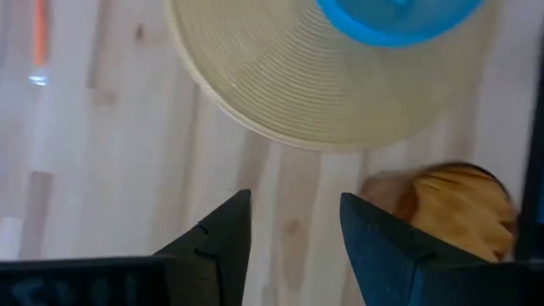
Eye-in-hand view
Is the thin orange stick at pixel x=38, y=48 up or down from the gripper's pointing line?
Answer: It's up in the gripper's frame.
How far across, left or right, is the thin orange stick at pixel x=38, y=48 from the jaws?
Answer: I'd say 0.261 metres left.
